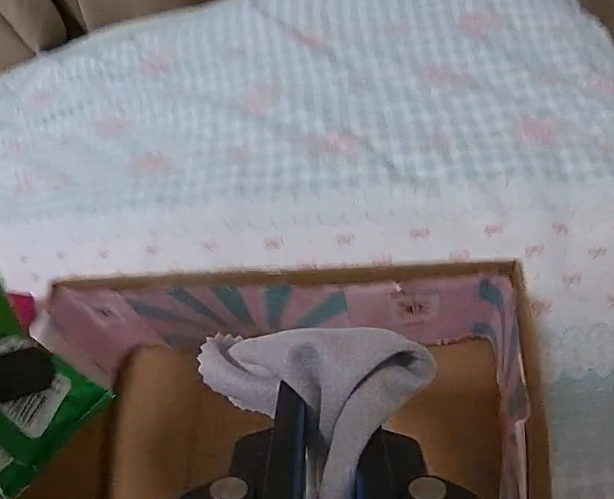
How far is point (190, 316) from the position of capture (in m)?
0.321

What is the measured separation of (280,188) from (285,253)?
0.234 ft

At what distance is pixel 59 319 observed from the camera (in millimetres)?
310

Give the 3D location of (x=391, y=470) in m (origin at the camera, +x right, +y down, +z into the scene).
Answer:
(0.016, 0.042, 0.084)

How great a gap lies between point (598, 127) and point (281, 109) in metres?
0.329

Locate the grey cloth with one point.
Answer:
(337, 391)

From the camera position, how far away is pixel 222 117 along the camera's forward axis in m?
0.504

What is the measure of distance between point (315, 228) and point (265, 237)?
45 mm

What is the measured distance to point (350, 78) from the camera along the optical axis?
0.492 m

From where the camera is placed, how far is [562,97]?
42.8 cm

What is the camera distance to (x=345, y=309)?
0.285 meters

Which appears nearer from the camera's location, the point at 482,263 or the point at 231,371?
the point at 231,371

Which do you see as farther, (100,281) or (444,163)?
(444,163)

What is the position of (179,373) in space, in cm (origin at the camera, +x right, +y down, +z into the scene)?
(-10.0, 9.6, 35.6)

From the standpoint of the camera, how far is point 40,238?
0.490 metres

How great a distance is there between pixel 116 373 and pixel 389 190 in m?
0.278

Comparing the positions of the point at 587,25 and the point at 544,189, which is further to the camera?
the point at 587,25

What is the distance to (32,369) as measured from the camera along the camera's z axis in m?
0.161
